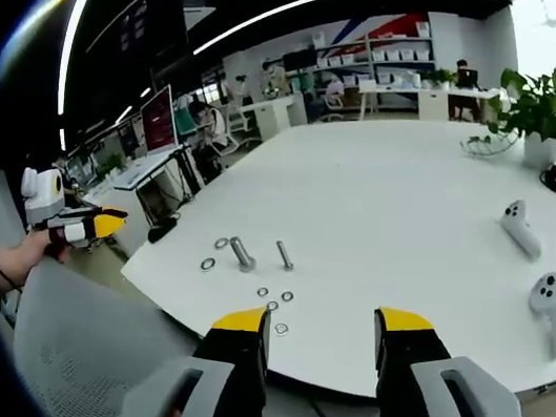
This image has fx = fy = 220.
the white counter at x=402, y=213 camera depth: 40 cm
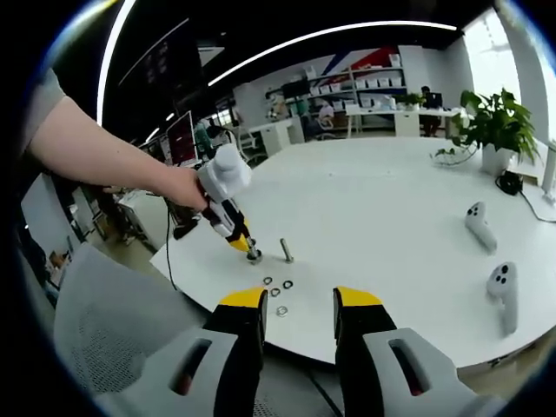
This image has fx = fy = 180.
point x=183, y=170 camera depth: 25 cm
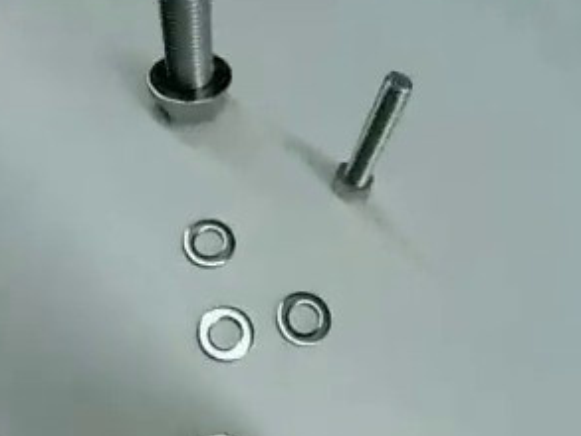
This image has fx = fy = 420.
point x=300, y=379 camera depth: 13 cm
